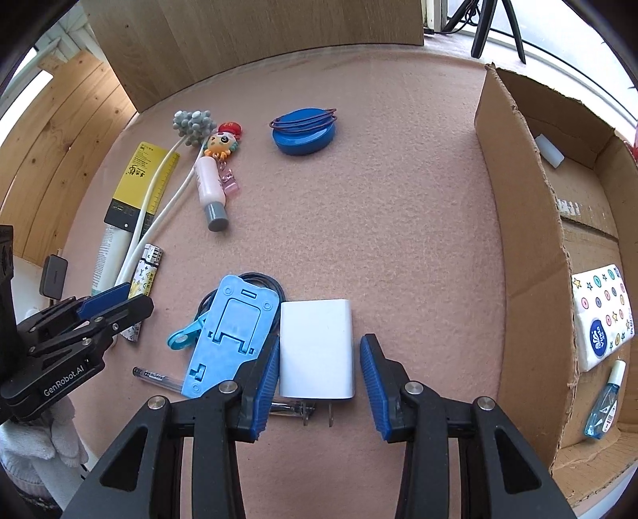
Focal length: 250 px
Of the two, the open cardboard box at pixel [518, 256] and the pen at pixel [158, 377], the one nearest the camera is the open cardboard box.
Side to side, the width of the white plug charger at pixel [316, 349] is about 3.3 cm.
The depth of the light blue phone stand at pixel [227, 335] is 12.5 cm.
